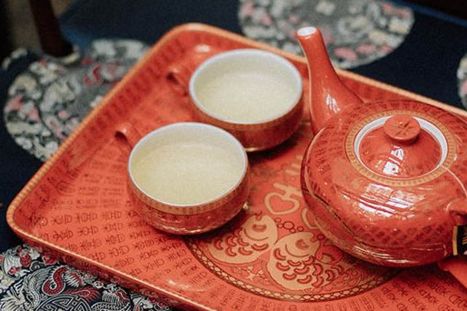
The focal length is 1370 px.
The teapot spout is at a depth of 79.9 cm.
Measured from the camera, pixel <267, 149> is 84.3 cm away.
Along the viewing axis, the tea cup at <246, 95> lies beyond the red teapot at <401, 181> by 11.6 cm.
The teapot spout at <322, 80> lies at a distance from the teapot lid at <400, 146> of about 8.2 cm.
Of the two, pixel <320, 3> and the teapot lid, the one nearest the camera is the teapot lid.
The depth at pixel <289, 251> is 79.5 cm.
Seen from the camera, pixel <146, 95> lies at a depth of 89.2 cm.
